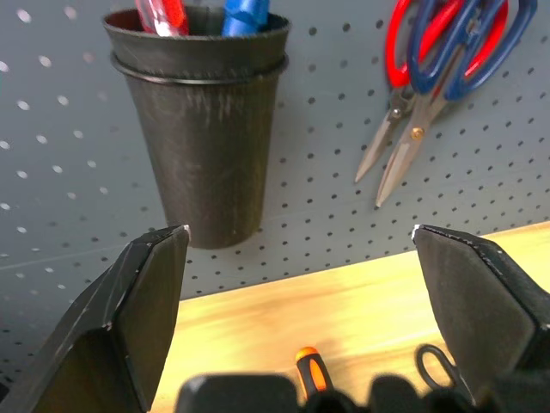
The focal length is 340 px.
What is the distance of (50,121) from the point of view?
0.228 meters

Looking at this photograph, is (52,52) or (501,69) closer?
(52,52)

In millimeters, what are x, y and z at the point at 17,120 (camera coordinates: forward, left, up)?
(223, 171, 58)

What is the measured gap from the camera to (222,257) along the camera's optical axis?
33.6cm

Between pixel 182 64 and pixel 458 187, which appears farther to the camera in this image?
pixel 458 187

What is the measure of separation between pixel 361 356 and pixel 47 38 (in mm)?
332

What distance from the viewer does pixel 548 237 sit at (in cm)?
39.0

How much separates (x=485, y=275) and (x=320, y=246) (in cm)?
28.7

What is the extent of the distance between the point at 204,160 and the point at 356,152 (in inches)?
5.92

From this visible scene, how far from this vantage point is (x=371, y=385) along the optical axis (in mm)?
53

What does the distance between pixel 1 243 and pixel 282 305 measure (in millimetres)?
254

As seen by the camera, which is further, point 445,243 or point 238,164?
point 238,164

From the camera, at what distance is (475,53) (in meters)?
0.240

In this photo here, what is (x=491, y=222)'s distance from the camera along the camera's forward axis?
399 mm

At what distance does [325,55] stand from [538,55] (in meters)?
0.182

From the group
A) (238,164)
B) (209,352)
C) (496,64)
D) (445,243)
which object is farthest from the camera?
(209,352)

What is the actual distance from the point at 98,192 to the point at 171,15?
15.7 cm

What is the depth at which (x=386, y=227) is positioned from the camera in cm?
36.2

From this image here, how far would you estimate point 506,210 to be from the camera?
0.392 meters

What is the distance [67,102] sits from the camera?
0.223 metres

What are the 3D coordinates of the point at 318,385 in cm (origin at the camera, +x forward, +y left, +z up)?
(27.1, -3.5, -14.3)

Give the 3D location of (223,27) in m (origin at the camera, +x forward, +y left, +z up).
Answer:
(0.196, 0.030, 0.106)

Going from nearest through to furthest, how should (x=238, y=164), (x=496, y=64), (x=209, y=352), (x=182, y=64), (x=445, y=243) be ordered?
1. (x=445, y=243)
2. (x=182, y=64)
3. (x=238, y=164)
4. (x=496, y=64)
5. (x=209, y=352)
